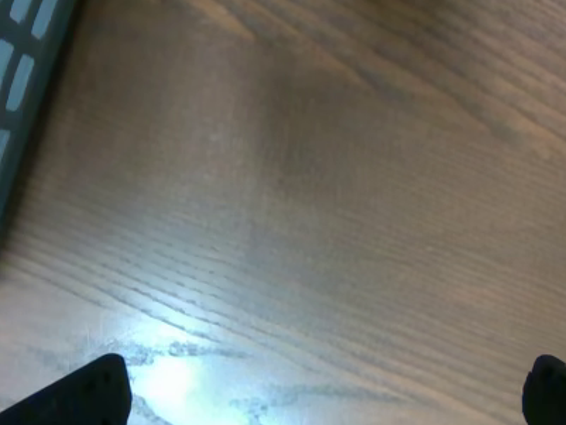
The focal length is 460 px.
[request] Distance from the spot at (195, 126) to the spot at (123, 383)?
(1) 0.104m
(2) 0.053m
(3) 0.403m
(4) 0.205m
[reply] (4)
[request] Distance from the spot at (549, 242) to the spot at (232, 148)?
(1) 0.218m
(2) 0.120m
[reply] (1)
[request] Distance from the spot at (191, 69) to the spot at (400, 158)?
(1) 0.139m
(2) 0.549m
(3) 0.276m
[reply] (1)
